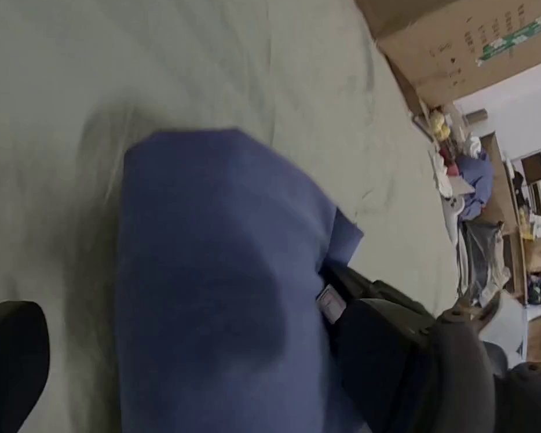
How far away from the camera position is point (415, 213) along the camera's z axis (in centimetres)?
54.0

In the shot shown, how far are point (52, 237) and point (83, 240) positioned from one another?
14mm

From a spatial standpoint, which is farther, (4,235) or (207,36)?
(207,36)

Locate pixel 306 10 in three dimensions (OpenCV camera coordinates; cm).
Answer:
(6.0, -26.6, 37.7)

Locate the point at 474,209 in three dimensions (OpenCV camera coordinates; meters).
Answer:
(0.712, 0.009, 1.030)

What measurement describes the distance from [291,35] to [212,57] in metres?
0.15

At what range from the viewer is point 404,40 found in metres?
0.66

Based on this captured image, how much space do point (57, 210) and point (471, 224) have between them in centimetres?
124.8

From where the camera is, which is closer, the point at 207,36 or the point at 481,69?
the point at 207,36

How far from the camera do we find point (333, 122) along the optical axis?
1.122 ft

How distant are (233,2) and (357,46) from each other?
339 mm

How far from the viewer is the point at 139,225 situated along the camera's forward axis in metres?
0.12

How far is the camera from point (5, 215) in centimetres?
9.6

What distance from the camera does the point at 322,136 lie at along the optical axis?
312 millimetres

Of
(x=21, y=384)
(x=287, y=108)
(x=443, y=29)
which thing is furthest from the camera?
(x=443, y=29)

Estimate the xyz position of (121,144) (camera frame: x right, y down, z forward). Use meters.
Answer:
(-0.071, -0.034, 0.143)

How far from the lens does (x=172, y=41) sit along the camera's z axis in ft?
0.59

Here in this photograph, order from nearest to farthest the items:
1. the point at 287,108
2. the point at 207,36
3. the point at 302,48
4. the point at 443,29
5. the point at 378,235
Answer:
1. the point at 207,36
2. the point at 287,108
3. the point at 302,48
4. the point at 378,235
5. the point at 443,29

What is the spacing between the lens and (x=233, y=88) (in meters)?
0.22

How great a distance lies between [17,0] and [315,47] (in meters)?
0.33

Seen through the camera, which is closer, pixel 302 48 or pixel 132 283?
pixel 132 283

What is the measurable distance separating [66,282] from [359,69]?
1.628 ft

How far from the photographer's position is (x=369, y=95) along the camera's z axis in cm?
47.5
